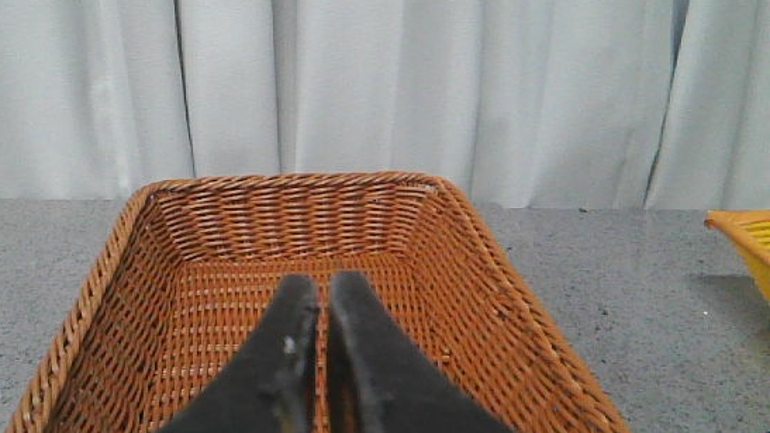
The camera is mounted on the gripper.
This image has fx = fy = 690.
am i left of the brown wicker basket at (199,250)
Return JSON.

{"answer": false}

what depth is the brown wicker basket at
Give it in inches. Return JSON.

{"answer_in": 20.5}

